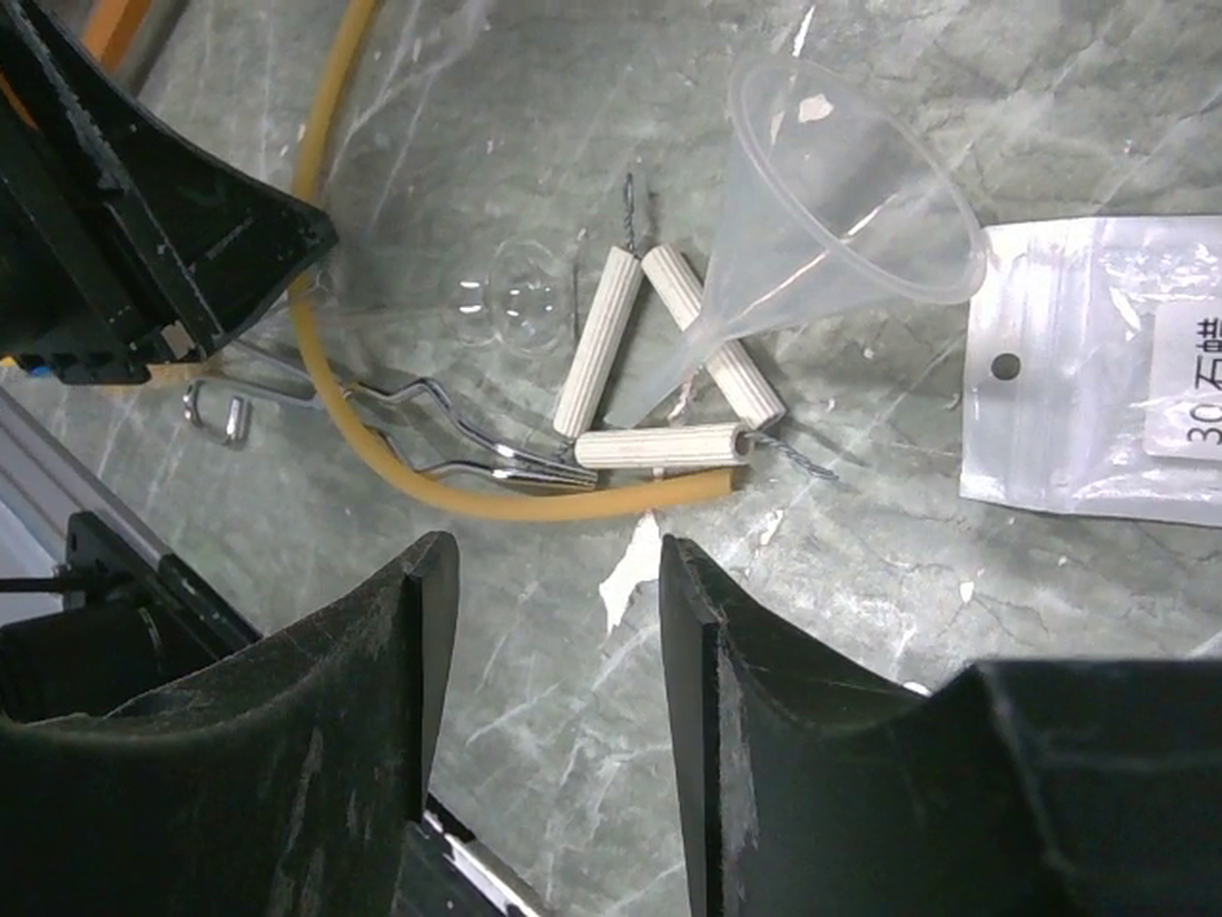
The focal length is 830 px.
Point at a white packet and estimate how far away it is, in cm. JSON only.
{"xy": [1184, 329], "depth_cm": 15.7}
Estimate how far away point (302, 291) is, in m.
0.31
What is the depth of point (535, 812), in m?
0.27
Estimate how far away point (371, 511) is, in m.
0.31
